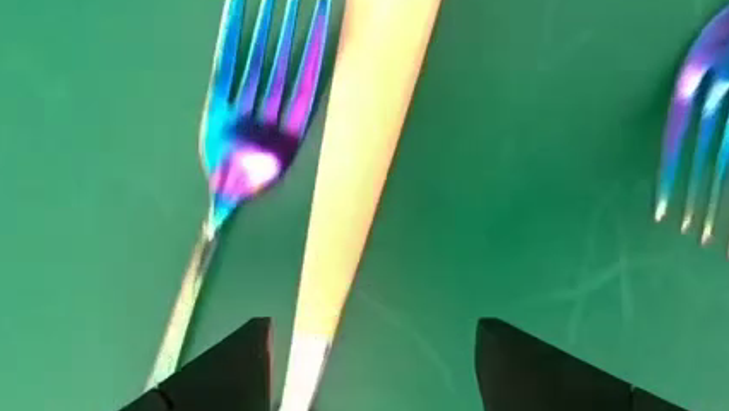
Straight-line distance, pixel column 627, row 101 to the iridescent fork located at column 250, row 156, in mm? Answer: 86 millimetres
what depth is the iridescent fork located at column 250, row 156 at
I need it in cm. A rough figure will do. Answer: 13 centimetres
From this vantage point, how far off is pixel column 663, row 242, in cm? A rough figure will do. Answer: 13 centimetres
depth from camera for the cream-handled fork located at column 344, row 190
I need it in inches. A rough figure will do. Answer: 5 inches
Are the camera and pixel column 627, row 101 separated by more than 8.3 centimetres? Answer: Yes
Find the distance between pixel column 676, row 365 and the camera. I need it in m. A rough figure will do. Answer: 0.14 metres
